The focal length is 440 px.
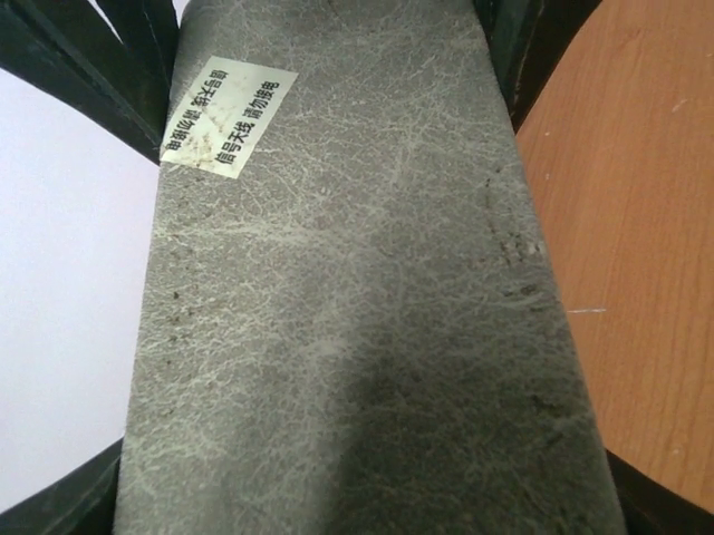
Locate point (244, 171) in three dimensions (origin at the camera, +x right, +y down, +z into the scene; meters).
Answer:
(-0.020, -0.018, 0.080)

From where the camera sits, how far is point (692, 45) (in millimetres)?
256

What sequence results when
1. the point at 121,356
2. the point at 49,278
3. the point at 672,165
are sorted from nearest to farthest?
the point at 672,165 → the point at 49,278 → the point at 121,356

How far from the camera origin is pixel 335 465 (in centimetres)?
6.1

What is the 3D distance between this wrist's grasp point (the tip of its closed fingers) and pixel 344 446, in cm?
3.5

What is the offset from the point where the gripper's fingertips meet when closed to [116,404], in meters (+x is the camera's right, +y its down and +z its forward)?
(-0.230, 0.096, 0.322)

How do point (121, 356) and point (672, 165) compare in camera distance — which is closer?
point (672, 165)

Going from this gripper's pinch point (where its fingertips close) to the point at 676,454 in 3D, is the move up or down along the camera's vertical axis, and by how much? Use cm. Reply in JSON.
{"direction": "down", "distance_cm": 5.8}

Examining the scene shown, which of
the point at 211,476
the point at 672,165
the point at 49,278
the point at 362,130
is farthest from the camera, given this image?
the point at 49,278

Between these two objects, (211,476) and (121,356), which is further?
(121,356)

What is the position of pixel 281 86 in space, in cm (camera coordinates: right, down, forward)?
(-1.4, -3.6, 8.5)

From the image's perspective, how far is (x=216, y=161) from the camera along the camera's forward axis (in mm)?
81

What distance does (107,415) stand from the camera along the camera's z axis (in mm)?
414

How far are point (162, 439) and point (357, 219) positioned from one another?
4.6 centimetres

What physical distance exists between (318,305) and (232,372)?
0.055ft

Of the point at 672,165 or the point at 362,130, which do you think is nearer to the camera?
the point at 362,130

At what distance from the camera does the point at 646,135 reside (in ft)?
0.872

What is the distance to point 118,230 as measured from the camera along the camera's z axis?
15.95 inches

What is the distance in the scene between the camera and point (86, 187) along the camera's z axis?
0.388 metres

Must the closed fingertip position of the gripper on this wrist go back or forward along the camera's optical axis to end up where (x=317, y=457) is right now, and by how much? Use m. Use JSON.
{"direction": "back", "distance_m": 0.034}

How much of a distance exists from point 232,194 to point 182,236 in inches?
0.45

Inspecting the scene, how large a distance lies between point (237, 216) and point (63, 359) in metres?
0.407

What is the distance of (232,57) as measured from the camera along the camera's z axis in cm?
8.8

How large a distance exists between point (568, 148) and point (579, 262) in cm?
8.6

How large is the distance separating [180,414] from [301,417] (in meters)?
0.018

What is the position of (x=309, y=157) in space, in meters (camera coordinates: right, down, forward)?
(-0.008, -0.020, 0.080)

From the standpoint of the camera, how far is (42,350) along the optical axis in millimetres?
382
